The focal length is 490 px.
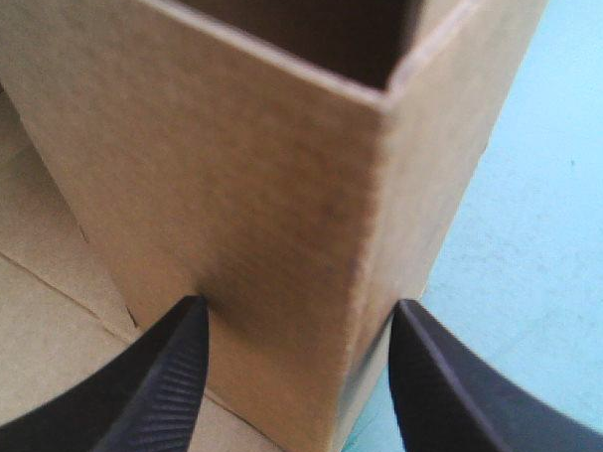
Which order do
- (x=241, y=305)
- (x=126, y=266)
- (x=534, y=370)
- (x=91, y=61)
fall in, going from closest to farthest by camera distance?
(x=91, y=61)
(x=241, y=305)
(x=126, y=266)
(x=534, y=370)

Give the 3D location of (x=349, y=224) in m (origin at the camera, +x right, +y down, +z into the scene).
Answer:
(0.006, 0.000, 0.067)

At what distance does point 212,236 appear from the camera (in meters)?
0.098

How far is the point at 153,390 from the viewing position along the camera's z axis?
0.081 meters

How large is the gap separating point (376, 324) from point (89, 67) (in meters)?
0.077

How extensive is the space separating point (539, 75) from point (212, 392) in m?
0.262

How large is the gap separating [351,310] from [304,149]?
0.113 feet

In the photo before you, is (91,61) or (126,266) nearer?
(91,61)

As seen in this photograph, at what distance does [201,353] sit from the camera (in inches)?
4.41

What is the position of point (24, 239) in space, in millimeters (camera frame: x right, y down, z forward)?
(-142, 7, 252)

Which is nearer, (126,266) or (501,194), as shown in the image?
(126,266)

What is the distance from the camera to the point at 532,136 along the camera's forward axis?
0.280 m

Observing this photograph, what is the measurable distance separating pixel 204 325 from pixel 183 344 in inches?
0.63

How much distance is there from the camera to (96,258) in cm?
24.7

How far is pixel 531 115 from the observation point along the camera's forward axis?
28.7 cm

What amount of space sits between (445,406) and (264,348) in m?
0.053

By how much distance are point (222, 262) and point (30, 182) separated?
215 mm

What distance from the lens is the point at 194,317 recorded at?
0.106 metres

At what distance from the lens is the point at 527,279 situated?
0.237m

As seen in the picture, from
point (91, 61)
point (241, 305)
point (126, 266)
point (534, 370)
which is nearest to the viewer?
point (91, 61)

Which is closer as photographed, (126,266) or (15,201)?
(126,266)

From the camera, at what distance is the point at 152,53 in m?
0.066

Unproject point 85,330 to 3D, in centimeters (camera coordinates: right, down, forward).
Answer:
(-10.0, 4.8, 23.0)
